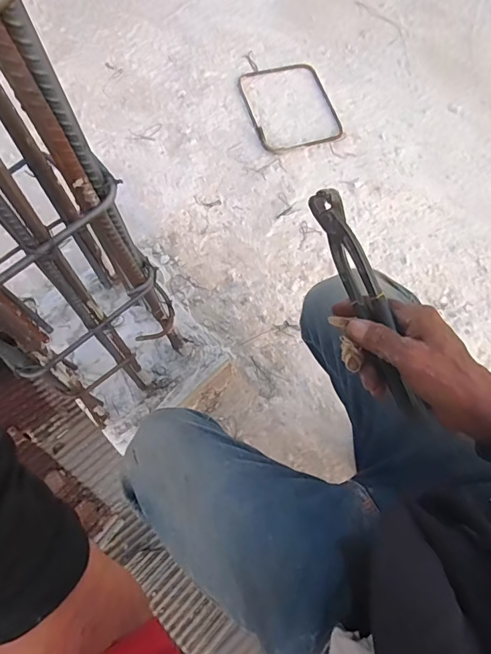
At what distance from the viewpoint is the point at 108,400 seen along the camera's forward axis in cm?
74.6

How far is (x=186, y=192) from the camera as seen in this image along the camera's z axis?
942 mm

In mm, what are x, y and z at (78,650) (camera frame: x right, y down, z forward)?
(-93, 179, 254)

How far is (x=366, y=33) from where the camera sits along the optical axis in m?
1.099

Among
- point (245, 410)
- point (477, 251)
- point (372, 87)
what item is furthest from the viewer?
point (372, 87)

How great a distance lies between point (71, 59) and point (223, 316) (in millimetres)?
728

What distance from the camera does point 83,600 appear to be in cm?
26.1

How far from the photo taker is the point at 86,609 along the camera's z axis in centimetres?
26.1

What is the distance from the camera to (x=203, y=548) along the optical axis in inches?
19.59

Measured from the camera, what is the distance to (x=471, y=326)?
33.74 inches

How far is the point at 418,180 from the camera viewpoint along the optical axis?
961 mm

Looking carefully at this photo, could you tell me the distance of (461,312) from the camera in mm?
869

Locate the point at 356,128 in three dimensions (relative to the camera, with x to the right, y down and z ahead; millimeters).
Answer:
(244, -437, 1008)

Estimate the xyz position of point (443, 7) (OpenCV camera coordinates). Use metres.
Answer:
(0.497, -0.804, 1.151)

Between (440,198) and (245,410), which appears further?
(440,198)

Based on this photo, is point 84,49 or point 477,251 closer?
point 477,251

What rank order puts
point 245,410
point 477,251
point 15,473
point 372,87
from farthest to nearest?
point 372,87 → point 477,251 → point 245,410 → point 15,473

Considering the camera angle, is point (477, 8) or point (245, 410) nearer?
point (245, 410)

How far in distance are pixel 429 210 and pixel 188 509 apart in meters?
0.758

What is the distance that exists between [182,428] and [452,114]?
3.033ft

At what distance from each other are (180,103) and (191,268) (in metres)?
0.408

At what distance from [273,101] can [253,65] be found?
0.371 feet

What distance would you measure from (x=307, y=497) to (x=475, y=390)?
229 millimetres
